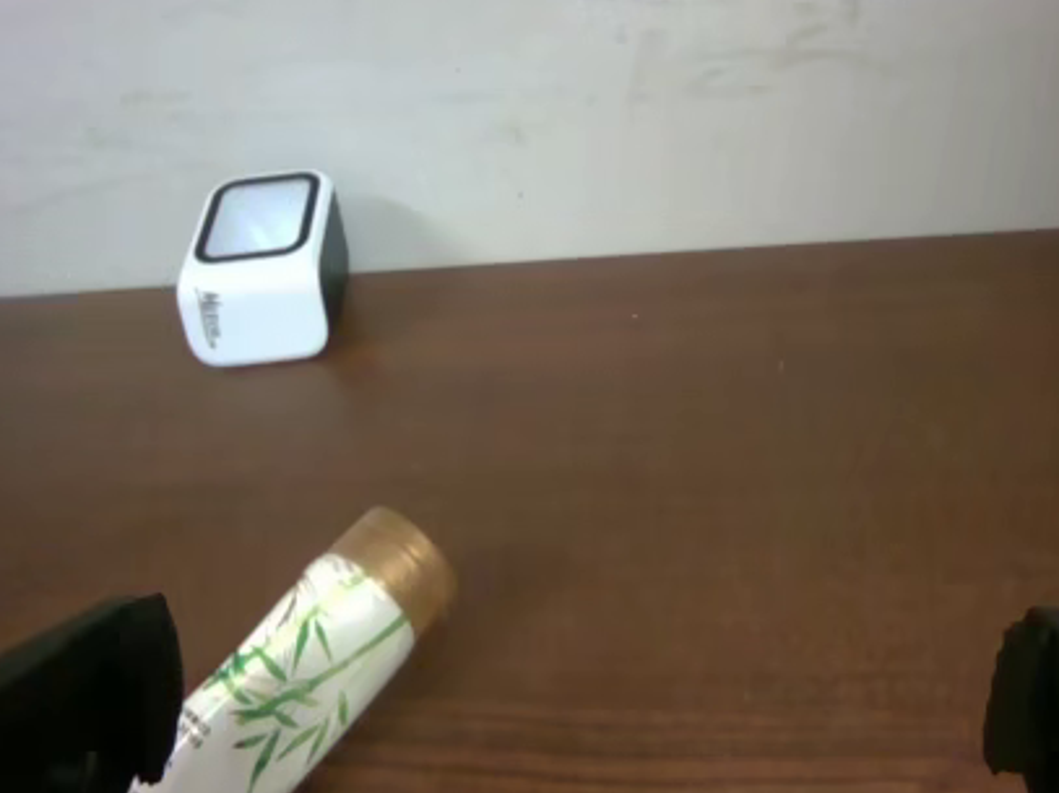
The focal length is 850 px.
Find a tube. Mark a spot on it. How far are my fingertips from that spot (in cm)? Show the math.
Where the fingertips would meet: pixel (568, 653), depth ~ 9.5 cm
Tube: pixel (297, 682), depth ~ 26.7 cm
Forward = object depth - fingertip depth = 26.7 - 9.5 = 17.2 cm
Right of the fingertips ~ -8.6 cm
Down from the fingertips ~ 7.3 cm
Straight-line distance = sqrt(forward**2 + right**2 + down**2) = sqrt(17.2**2 + (-8.6)**2 + 7.3**2) = 20.6 cm
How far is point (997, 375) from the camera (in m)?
0.45
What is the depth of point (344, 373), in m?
0.52
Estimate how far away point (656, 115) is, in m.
0.58
